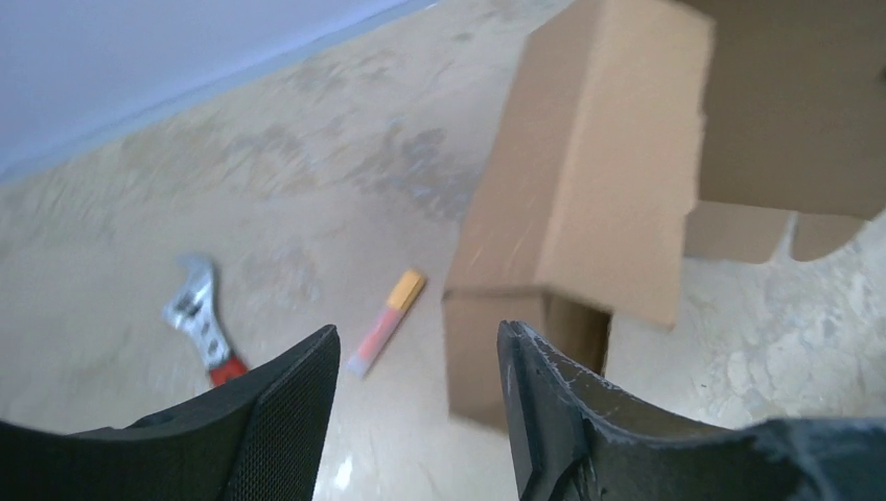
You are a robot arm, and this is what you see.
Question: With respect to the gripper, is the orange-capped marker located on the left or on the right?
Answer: Left.

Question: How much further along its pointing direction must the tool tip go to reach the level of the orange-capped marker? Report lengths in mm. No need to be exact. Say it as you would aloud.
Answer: One hundred sixty-four millimetres.

